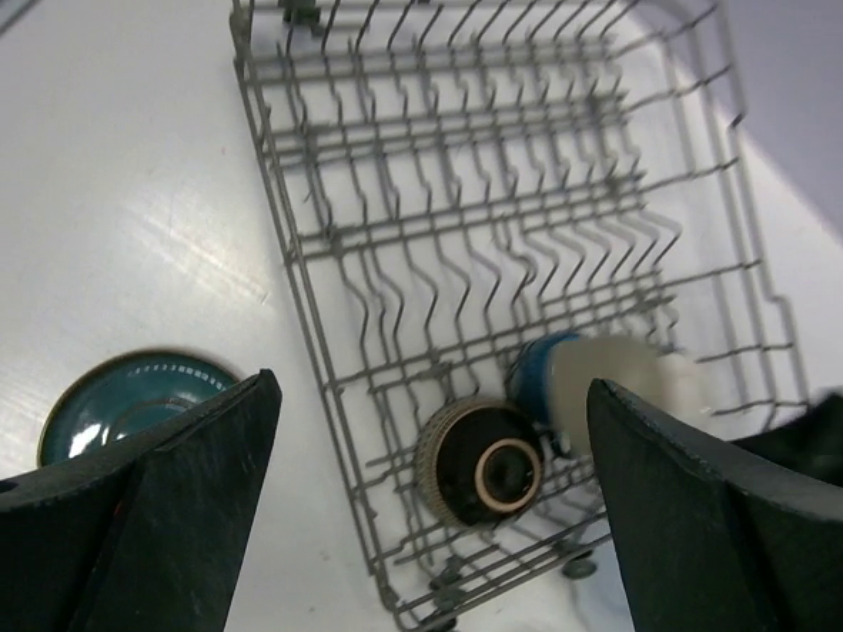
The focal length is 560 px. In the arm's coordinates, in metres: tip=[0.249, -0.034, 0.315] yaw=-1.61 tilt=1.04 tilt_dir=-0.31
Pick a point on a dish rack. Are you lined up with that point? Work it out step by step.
Dish rack: at (502, 164)
Spot straight below the gripper: (277, 379)
Gap right in the image ~ 0.190 m
Gap up in the image ~ 0.201 m
Image right, in the arm's axes = (cos(yaw), sin(yaw)) = (cos(-1.61), sin(-1.61)) = (-0.039, -0.999)
Image up, in the arm's axes = (-sin(yaw), cos(yaw)) = (0.999, -0.039)
Move = gap right * image right + gap up * image up = 0.190 * (-0.039, -0.999) + 0.201 * (0.999, -0.039) = (0.193, -0.198) m
New position = tip + move = (0.249, -0.034) + (0.193, -0.198) = (0.442, -0.232) m
Length of the move = sqrt(0.193**2 + (-0.198)**2) = 0.277 m
Lined up (within 0.02 m)? 0.277 >= 0.02, so no
